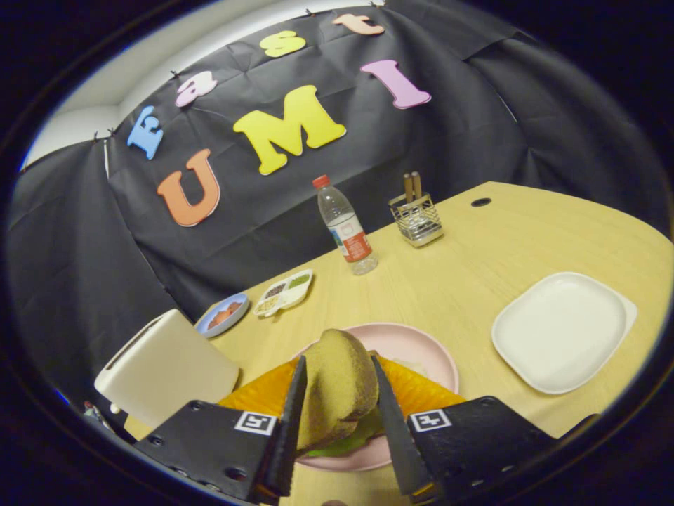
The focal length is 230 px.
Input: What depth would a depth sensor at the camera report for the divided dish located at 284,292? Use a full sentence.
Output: From where the picture was taken, the divided dish located at 284,292 is about 21.7 inches away.
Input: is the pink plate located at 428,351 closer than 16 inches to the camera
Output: Yes
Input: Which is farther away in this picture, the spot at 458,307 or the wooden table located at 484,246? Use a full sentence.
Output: In this photo, of the spot at 458,307 and the wooden table located at 484,246, the more distant one is the wooden table located at 484,246.
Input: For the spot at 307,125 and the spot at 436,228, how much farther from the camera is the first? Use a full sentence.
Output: The spot at 307,125 is farther from the camera than the spot at 436,228 by 10.4 inches.
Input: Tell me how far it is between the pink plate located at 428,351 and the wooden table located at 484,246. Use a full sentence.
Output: A string stretched from the pink plate located at 428,351 to the wooden table located at 484,246 would measure 10.2 inches.
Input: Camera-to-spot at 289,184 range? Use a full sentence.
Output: The spot at 289,184 lies at roughly 30.9 inches from the camera.
